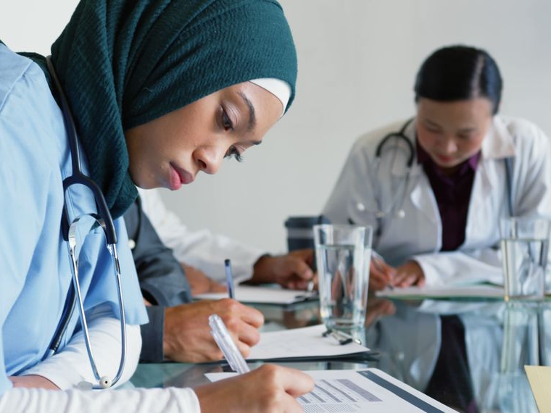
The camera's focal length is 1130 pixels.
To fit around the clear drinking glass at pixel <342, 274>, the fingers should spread 7 centimetres.
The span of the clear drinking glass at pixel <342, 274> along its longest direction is 15 centimetres.
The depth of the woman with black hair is 242 centimetres.
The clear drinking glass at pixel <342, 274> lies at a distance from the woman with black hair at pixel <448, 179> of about 89 centimetres.
